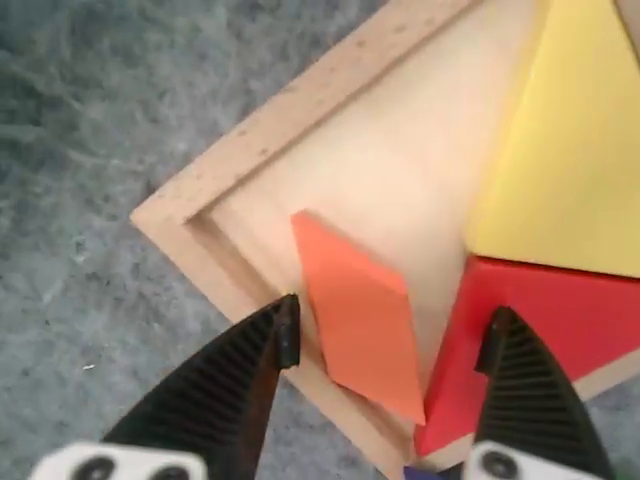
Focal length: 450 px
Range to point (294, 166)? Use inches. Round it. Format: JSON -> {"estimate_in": 5}
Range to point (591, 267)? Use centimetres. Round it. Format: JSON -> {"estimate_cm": 11}
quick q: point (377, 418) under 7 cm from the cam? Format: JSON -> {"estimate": false}
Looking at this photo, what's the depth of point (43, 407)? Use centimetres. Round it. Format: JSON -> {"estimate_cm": 14}
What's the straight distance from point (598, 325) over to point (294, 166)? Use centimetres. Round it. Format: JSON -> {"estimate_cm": 9}
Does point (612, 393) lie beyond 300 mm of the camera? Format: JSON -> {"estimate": false}
